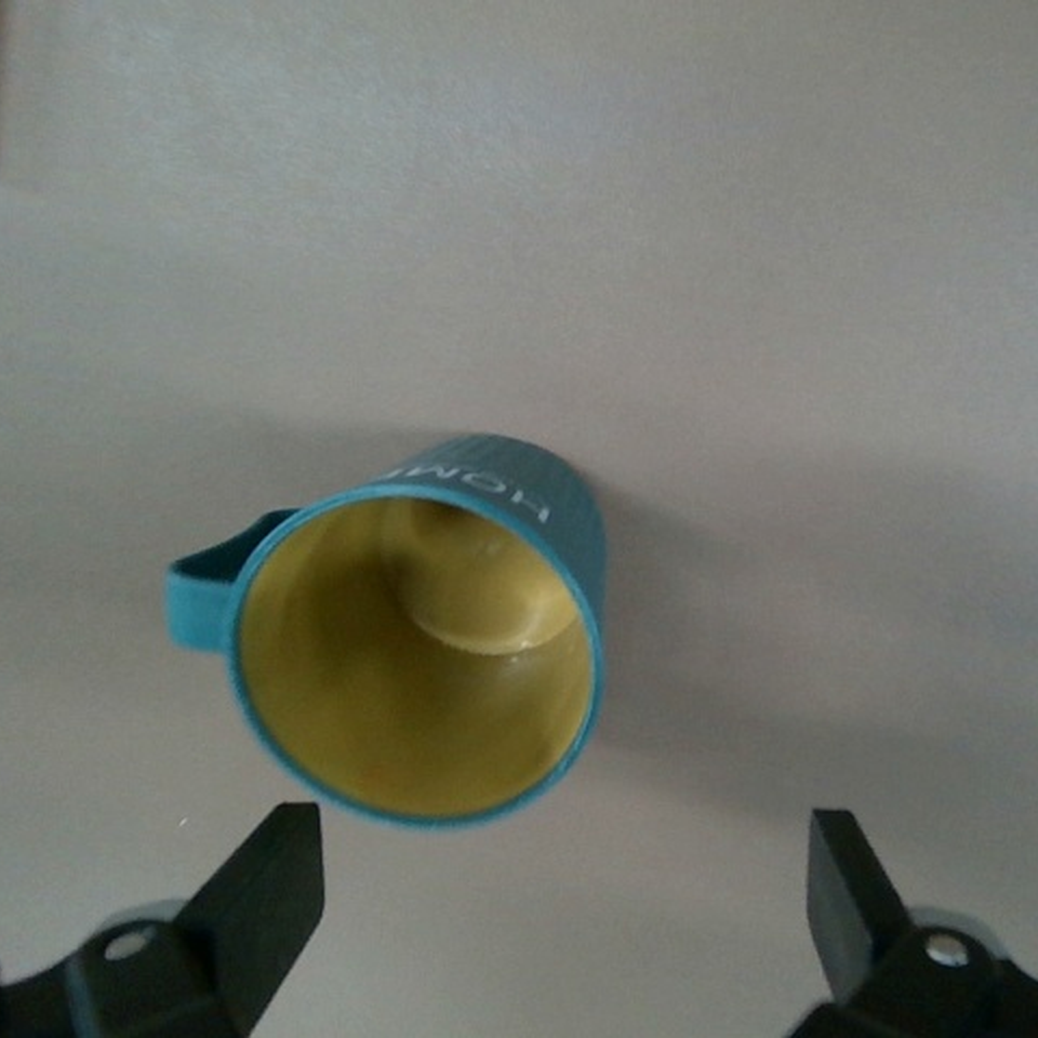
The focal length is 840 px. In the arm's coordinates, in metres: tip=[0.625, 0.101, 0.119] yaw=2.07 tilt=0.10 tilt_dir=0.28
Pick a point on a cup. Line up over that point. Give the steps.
Cup: at (403, 626)
Going straight down, the gripper lands at: (585, 737)
Error right in the image ≈ -0.064 m
Error up in the image ≈ 0.003 m
Image right, in the arm's axes = (cos(yaw), sin(yaw)) = (cos(2.07), sin(2.07)) = (-0.479, 0.878)
Image up, in the arm's axes = (-sin(yaw), cos(yaw)) = (-0.878, -0.479)
Move = error right · image right + error up · image up = -0.064 · (-0.479, 0.878) + 0.003 · (-0.878, -0.479) = (0.028, -0.058) m
New position = tip + move = (0.625, 0.101) + (0.028, -0.058) = (0.653, 0.043) m
Distance to move = √(0.028² + (-0.058)²) = 0.064 m
Lined up to begin with (within 0.02 m)? 0.064 ≥ 0.02, so no
